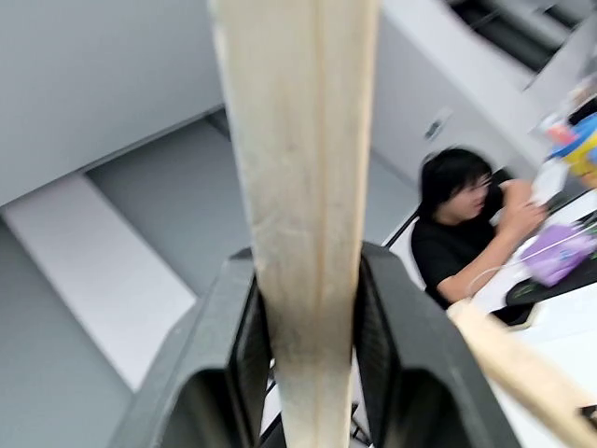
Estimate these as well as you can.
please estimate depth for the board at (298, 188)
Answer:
5.7 centimetres
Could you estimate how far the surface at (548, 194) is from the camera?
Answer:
94.5 centimetres
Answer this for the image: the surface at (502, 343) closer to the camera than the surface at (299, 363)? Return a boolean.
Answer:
False
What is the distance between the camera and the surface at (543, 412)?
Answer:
17.8 centimetres
